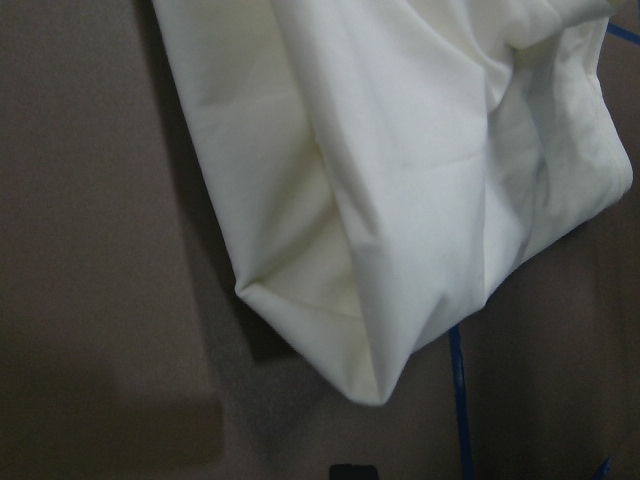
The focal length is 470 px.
distance the surface at 487,44 and the surface at 369,192
Roughly is fine. Best guess: 0.14 m.
What depth would a depth sensor at the camera report for the surface at 97,204? Roughly is fine. Looks like 0.15 m.
what is distance of the surface at 487,44 to the camera
Roughly is fine. I'd estimate 0.23 m.
Which of the two, the surface at 109,323 or the surface at 622,427, is further from the camera? The more distant is the surface at 622,427.
the camera and the surface at 369,192 less than 0.3 m apart? True or false? true
Based on this photo, what's the distance between the surface at 109,323 and the surface at 622,427? Roughly is fine. Roughly 0.47 m in a straight line.
Depth-wise, the surface at 546,78 or the surface at 400,299: which comes first? The surface at 400,299 sits closer.
Give the 3D distance separating the surface at 97,204 and the surface at 546,78. Roughly is fine. ~0.29 m
